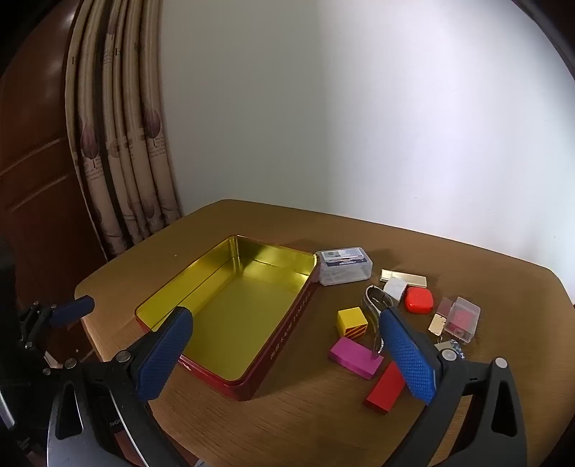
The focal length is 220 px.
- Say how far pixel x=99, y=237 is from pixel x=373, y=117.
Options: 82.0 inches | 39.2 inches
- 39.2 inches
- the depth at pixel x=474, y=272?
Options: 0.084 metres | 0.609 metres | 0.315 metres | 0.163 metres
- 0.315 metres
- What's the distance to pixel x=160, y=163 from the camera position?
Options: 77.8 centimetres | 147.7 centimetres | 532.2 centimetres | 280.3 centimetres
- 77.8 centimetres
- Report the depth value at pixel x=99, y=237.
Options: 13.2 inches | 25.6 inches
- 25.6 inches
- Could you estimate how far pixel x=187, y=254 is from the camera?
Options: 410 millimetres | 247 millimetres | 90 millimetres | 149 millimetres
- 410 millimetres
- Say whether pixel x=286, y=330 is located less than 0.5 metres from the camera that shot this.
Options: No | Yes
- Yes
